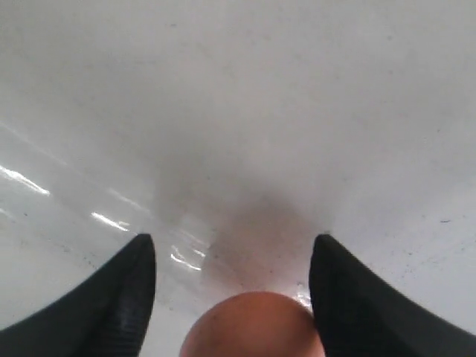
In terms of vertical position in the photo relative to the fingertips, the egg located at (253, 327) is further down.
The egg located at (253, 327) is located 21 mm from the end effector's fingertips.
